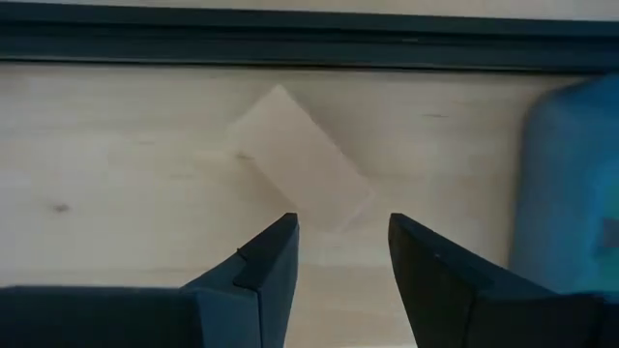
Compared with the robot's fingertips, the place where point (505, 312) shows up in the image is lower.
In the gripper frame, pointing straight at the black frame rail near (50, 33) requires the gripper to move up.
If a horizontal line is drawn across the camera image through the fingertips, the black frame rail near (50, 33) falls above it.
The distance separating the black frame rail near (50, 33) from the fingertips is 6 in.
